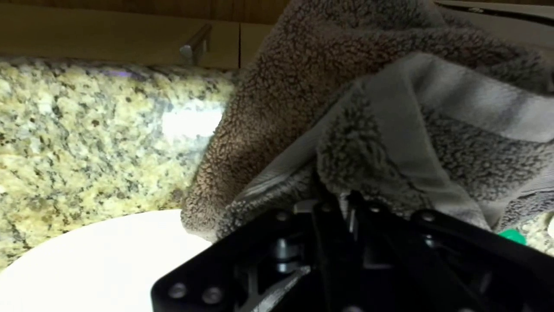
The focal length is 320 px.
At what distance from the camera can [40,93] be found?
0.189 metres

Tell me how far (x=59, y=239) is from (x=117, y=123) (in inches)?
4.34

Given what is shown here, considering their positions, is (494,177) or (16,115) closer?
(494,177)

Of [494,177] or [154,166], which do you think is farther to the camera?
[154,166]

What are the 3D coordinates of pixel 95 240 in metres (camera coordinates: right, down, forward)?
(-0.138, 0.063, 0.241)

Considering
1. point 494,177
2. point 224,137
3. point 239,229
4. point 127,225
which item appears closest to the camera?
point 239,229

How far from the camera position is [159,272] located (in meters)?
0.262

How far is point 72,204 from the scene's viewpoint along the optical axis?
0.227m

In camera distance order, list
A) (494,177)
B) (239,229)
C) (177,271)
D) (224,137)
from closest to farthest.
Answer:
(177,271), (239,229), (494,177), (224,137)

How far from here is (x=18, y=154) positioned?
20.6 cm

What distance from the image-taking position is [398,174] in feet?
0.477

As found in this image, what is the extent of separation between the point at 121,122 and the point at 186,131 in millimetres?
40

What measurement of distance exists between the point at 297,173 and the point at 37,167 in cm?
17.7

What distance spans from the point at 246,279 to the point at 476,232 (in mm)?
81

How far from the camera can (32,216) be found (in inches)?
8.99

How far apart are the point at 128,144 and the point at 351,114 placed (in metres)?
0.148

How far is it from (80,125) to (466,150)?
0.219m

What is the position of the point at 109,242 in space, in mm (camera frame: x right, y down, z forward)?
(-129, 65, 243)

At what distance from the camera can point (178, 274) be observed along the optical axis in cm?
9.0

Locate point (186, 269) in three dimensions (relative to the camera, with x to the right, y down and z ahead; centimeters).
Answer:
(-2.6, 3.2, 9.2)

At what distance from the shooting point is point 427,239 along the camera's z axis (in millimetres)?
113

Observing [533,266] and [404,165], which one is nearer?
[533,266]

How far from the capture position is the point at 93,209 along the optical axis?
23.1cm
